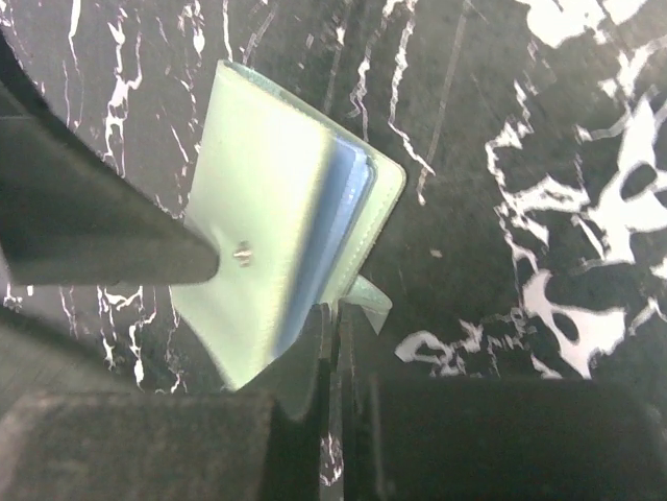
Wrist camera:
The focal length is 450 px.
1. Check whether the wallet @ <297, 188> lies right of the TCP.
no
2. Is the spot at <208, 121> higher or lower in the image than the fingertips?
higher
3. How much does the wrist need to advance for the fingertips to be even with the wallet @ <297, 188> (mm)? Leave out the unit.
20
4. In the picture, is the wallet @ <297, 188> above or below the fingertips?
above
